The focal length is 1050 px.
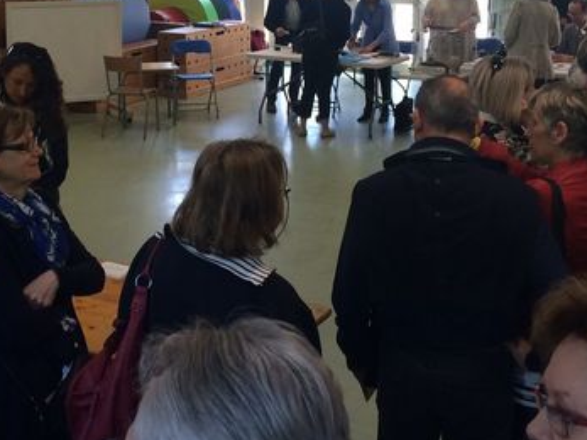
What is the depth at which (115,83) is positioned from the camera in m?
11.6

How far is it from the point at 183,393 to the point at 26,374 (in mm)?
1478

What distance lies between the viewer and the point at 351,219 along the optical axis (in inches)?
108

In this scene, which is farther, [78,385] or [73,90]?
[73,90]

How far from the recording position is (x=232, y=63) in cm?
1389

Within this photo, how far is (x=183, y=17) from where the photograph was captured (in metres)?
13.9

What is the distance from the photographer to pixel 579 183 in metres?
2.84

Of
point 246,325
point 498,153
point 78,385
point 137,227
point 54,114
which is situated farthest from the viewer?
point 137,227

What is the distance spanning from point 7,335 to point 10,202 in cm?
34

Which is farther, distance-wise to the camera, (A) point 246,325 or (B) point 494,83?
(B) point 494,83

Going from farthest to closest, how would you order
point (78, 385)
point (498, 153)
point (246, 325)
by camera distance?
point (498, 153), point (78, 385), point (246, 325)

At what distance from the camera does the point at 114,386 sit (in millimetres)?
2426

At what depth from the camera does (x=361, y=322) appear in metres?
2.83

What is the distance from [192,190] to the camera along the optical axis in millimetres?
2414

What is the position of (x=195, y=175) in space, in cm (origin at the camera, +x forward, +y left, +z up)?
(244, 23, 11)

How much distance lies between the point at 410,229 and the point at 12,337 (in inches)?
40.3

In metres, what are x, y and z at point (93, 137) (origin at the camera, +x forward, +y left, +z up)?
(10.37, 2.00, 0.82)

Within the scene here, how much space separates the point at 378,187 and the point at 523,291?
46 centimetres

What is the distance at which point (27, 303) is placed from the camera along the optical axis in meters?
2.56

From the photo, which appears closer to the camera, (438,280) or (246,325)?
(246,325)

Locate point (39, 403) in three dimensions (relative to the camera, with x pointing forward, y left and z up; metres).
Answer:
(2.62, 0.64, -0.46)

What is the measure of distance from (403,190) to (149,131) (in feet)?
27.3

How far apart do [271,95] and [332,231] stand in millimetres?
4866
